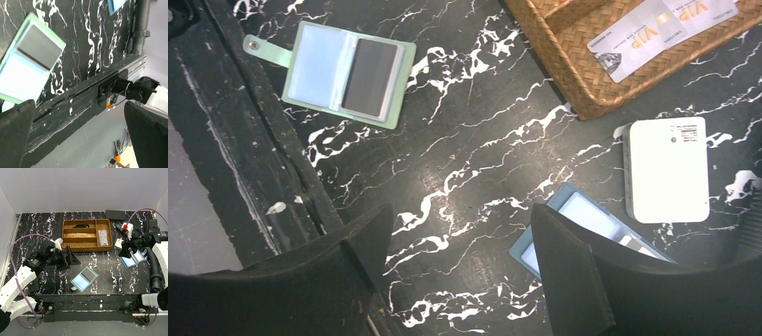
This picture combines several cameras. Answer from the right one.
Fingertips to the dark card @ (x=370, y=77): how far? Answer in cm.
Answer:
26.4 centimeters
How far are the fingers' ends from the white box @ (x=667, y=168)? Answer in cm.
Answer:
25.8 centimeters
How far does the arm still need to advance before the fingertips are even with the grey VIP card @ (x=657, y=32)? Answer in cm.
Answer:
22.9 centimeters
What lateral offset separates the grey VIP card @ (x=657, y=32) from the gripper's fingertips? Answer in cm.
Answer:
Right: 21.3 centimeters
